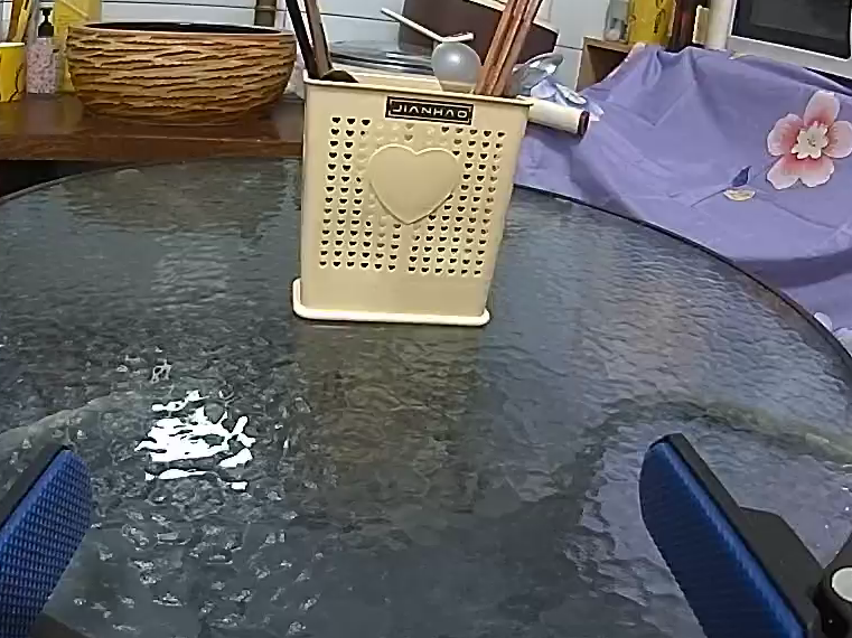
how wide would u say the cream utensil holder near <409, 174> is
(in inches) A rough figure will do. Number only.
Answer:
5
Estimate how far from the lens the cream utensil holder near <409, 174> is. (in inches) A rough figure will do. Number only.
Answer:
17
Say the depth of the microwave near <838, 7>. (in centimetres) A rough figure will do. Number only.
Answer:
89
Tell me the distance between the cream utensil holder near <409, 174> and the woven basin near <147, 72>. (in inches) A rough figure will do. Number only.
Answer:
25
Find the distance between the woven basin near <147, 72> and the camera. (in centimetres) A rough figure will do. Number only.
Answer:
93
